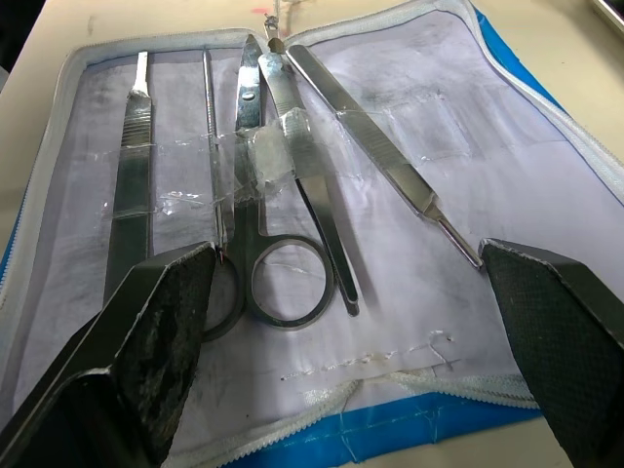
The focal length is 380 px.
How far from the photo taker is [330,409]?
0.271 feet

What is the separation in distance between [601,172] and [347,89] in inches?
3.30

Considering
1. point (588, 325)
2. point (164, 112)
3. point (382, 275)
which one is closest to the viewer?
point (588, 325)

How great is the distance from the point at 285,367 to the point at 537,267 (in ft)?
0.189

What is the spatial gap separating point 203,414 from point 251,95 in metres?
0.103

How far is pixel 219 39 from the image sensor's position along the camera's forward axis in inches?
6.20

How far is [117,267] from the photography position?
9.9 centimetres

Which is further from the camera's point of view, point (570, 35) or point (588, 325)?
point (570, 35)

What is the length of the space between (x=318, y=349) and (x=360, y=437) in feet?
0.066

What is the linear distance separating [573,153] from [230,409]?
11.9 cm

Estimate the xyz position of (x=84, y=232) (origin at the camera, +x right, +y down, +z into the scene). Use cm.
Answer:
(-6.4, 0.0, 10.7)

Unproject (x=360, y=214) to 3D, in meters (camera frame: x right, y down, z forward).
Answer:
(0.013, -0.005, 0.108)

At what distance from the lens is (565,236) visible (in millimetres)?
102

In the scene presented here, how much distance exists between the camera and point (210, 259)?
3.84 inches

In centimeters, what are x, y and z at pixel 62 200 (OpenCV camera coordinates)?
(-7.4, -0.9, 11.2)

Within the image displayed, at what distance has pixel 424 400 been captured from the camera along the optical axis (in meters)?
0.083

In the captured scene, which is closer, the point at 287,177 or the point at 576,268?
the point at 576,268

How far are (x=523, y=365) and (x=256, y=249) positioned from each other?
6.8 cm

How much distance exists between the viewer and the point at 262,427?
0.080 meters

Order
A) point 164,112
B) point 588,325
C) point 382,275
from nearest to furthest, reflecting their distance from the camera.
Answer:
1. point 588,325
2. point 382,275
3. point 164,112

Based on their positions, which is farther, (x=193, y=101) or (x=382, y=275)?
(x=193, y=101)

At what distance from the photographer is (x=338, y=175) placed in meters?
0.114

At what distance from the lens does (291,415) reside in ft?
0.269
